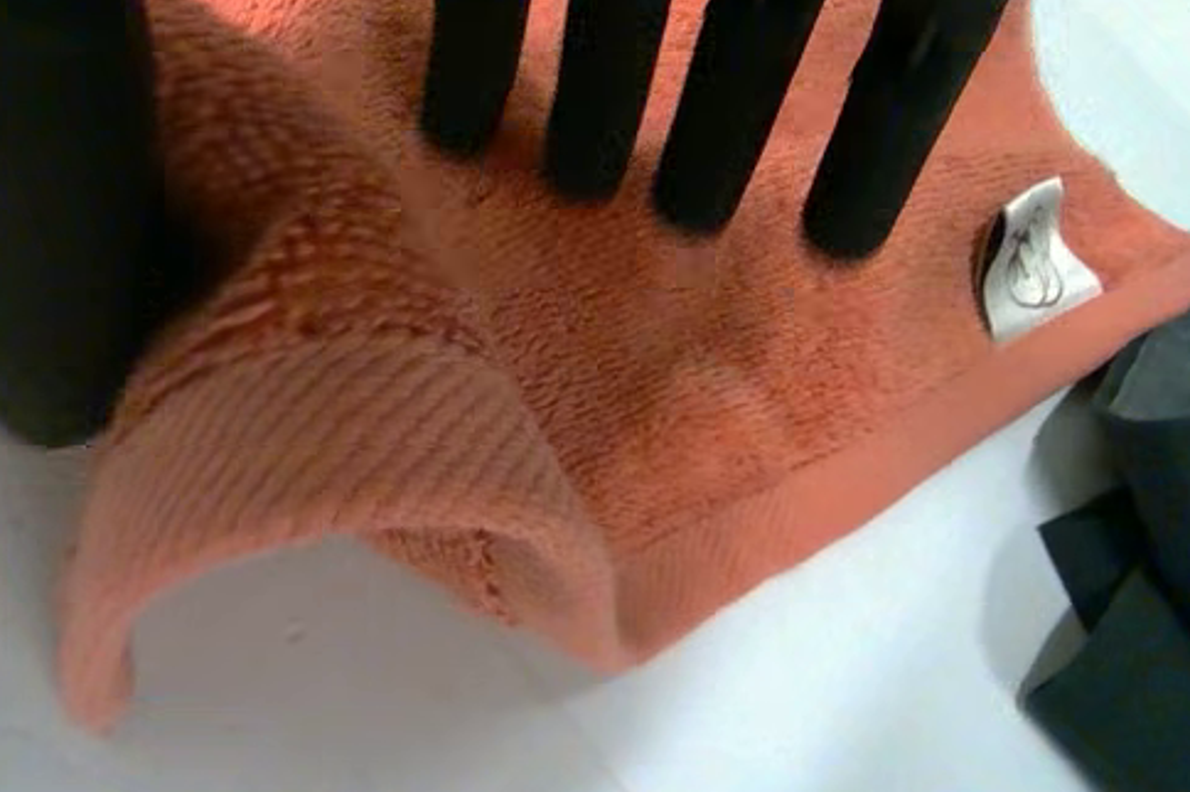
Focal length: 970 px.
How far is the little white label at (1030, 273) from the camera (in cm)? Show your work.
Physical size ≈ 2.9 cm
Edge pixels: (1004, 206), (1049, 321)
Apparent size = √((1049 - 1004)² + (321 - 206)²) = 123 px
Distance from the camera = focal length × physical size / apparent size = 970 × 2.9 / 123 = 22.9 cm
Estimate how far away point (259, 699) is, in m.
0.12
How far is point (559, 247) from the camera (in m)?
0.17
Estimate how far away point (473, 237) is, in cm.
17.0
